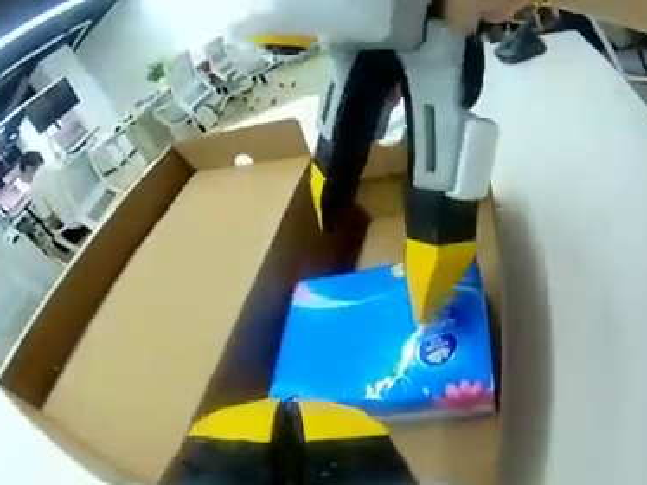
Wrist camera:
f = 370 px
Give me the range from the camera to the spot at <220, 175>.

352 mm

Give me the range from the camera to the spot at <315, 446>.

78 mm

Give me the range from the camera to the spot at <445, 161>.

140 mm

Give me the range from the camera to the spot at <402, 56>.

135 mm

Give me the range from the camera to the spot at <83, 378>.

209 mm

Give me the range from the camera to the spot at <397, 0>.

104 mm

